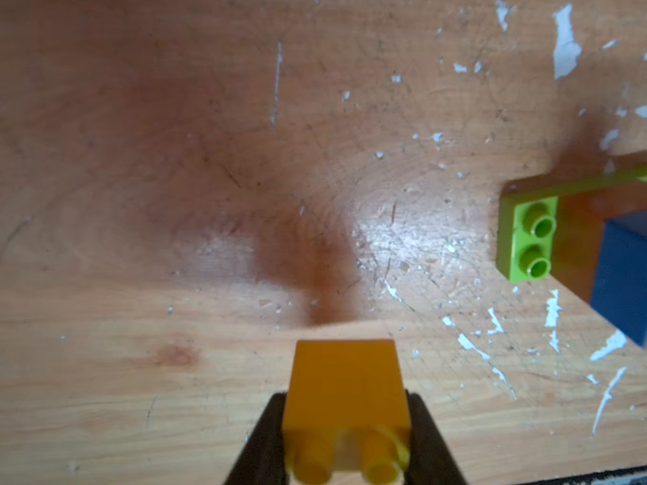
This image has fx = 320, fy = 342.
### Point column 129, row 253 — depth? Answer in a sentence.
Point column 129, row 253 sits 0.113 meters from the camera.

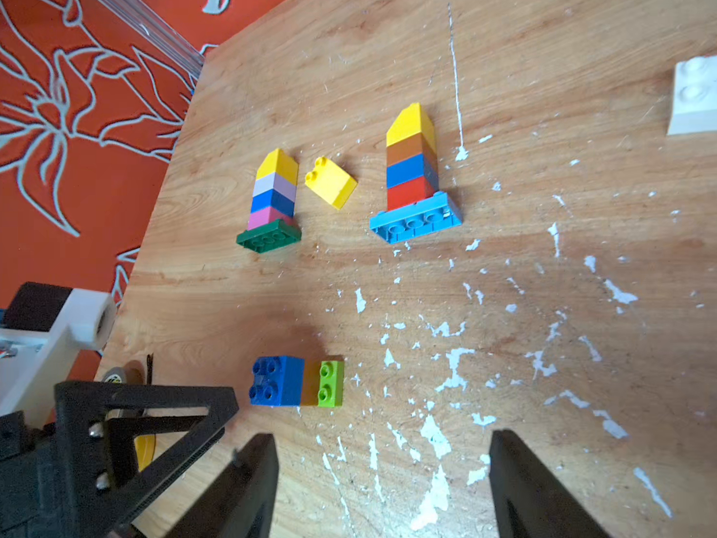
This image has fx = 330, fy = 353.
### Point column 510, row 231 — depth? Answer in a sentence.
Point column 510, row 231 sits 0.222 meters from the camera.

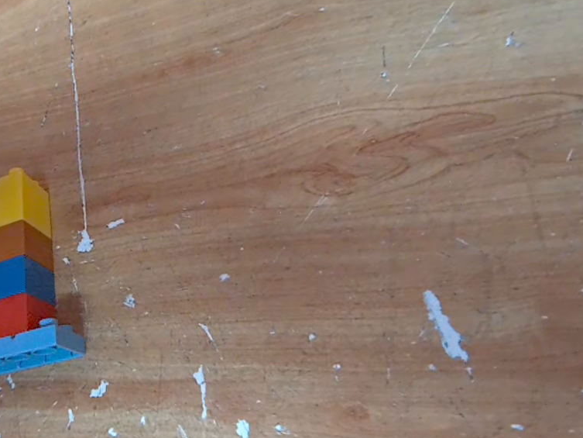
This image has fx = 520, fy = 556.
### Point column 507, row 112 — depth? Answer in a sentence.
Point column 507, row 112 sits 0.280 meters from the camera.

